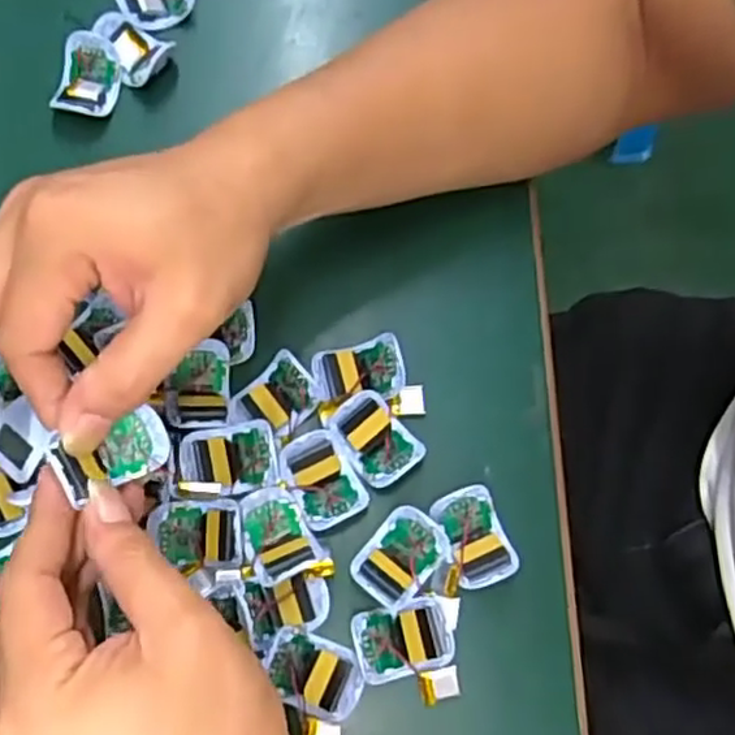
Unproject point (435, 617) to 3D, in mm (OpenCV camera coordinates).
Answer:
(29, 109, 358)

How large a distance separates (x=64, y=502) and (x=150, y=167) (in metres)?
0.121

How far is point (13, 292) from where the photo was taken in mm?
276

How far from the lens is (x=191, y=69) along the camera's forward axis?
45.8 cm

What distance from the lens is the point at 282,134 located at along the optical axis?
1.055ft

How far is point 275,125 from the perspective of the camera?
0.324m

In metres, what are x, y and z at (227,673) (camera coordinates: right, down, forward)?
(-0.045, 0.097, 0.260)

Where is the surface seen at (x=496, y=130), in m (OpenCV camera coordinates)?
(0.060, -0.110, 0.391)

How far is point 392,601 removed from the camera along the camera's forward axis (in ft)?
1.174

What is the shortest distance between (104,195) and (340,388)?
0.148 m

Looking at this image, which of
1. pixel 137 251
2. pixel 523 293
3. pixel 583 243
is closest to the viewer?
pixel 137 251

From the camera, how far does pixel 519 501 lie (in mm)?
393

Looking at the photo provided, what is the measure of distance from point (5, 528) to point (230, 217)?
0.178m

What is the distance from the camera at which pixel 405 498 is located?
381mm

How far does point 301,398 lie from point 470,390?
0.270ft

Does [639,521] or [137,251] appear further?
[639,521]

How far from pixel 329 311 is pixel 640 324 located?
10.90 inches

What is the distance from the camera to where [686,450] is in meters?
0.529

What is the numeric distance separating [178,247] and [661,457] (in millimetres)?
367

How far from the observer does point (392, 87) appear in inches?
13.76

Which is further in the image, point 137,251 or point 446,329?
point 446,329

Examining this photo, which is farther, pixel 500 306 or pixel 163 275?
pixel 500 306

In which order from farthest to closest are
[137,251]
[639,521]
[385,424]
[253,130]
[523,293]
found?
[639,521], [523,293], [385,424], [253,130], [137,251]
